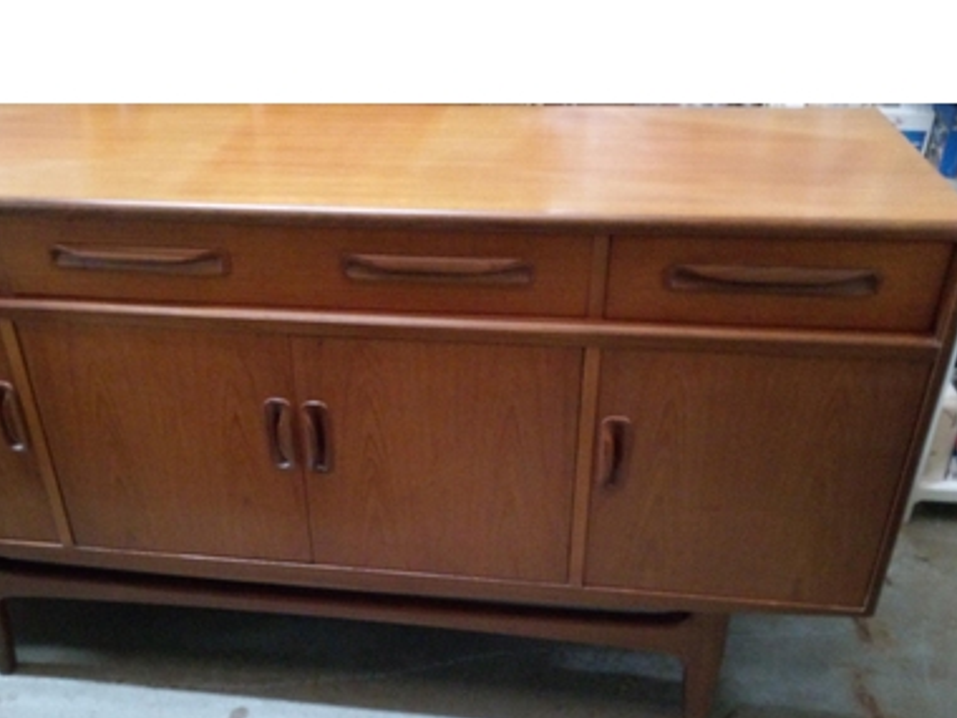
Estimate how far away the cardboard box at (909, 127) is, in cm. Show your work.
Endpoints: (880, 106), (925, 152)
Real size ≈ 13.1 cm
Size in pixels = sqrt((925 - 880)^2 + (152 - 106)^2) = 64 px
Focal length ≈ 950 px
Distance = focal length * real size / size in pixels = 950 * 13.1 / 64 = 194.5 cm
